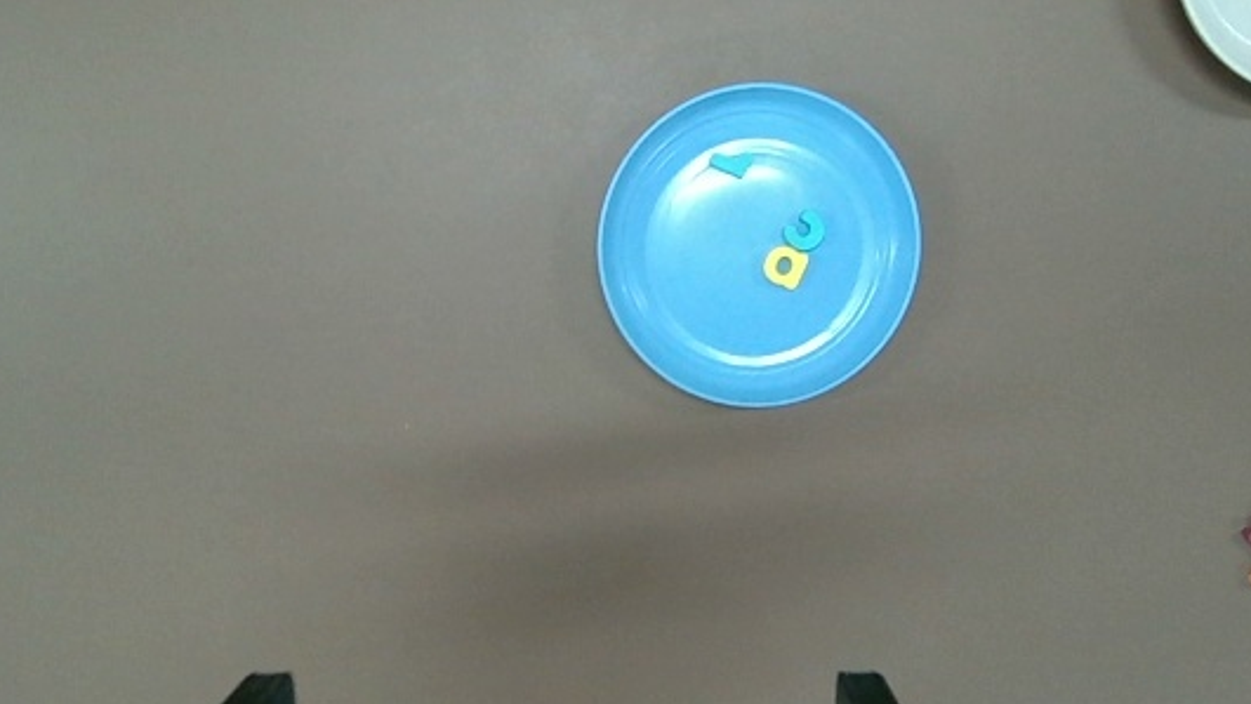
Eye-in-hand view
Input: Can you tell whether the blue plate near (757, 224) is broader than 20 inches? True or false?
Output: false
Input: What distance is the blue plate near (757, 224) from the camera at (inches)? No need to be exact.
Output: 23 inches
